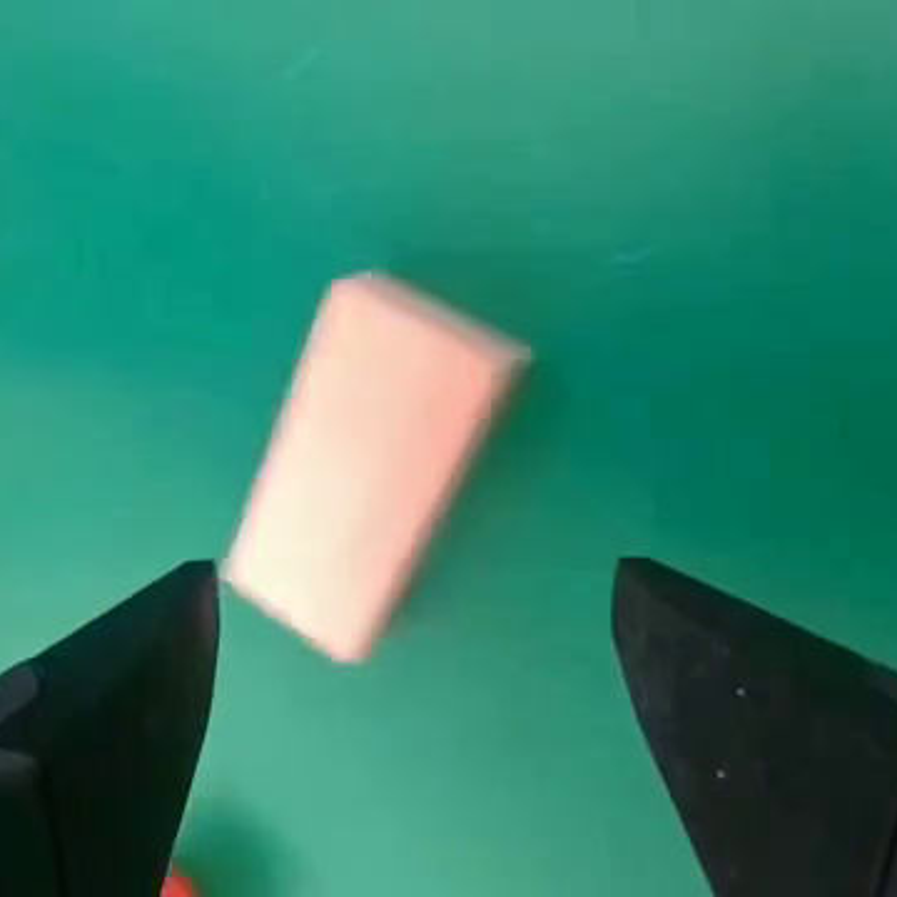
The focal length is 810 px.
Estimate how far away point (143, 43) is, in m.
0.16
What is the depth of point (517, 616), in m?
0.15
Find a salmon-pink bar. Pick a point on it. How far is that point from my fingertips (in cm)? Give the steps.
Where the fingertips would meet: at (411, 592), depth ≈ 10.9 cm
Salmon-pink bar: at (407, 370), depth ≈ 13.3 cm
Forward = object depth - fingertip depth = 13.3 - 10.9 = 2.4 cm
Right of the fingertips ≈ 0.2 cm
Down from the fingertips ≈ -3.2 cm
Straight-line distance = sqrt(forward^2 + right^2 + down^2) = sqrt(2.4^2 + 0.2^2 + (-3.2)^2) = 4.0 cm
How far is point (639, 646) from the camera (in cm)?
9.7
